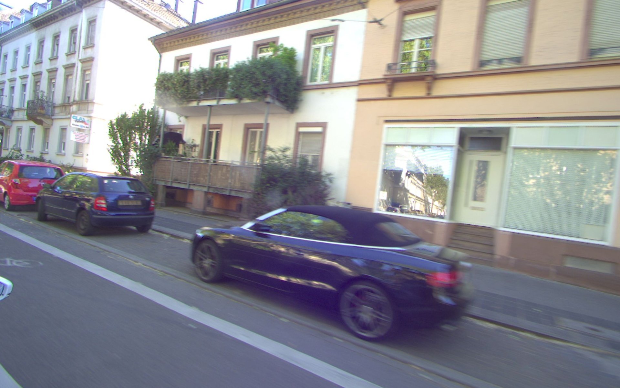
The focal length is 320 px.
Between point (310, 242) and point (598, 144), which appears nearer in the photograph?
point (310, 242)

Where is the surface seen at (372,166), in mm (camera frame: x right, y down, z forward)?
(1979, -1148, 10364)

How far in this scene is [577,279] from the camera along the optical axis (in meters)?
7.45

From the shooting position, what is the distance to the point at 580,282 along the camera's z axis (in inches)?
292

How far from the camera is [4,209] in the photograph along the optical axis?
10.2 metres

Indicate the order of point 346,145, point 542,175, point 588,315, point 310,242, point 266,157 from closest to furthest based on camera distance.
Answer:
point 310,242 → point 588,315 → point 542,175 → point 346,145 → point 266,157

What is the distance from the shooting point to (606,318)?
525 centimetres

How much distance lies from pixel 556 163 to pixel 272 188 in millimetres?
7913

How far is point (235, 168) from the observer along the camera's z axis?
454 inches

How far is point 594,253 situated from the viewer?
24.2ft

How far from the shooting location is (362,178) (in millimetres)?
10522

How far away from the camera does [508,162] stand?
9187 mm

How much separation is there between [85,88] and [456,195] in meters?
23.8

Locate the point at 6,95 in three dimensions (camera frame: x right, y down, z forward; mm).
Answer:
(-28096, -9539, 29405)

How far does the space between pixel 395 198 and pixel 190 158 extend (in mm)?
9569

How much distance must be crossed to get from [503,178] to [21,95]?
36710 mm

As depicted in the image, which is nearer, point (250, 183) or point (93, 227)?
point (93, 227)

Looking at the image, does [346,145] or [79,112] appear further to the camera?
[79,112]

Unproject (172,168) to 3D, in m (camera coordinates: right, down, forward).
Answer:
(-5.82, -1.39, 13.41)

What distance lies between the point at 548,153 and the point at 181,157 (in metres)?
13.0

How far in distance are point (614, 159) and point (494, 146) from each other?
271 centimetres

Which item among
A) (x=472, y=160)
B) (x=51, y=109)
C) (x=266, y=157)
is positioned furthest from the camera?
(x=51, y=109)

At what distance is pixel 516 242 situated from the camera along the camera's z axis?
26.7 ft
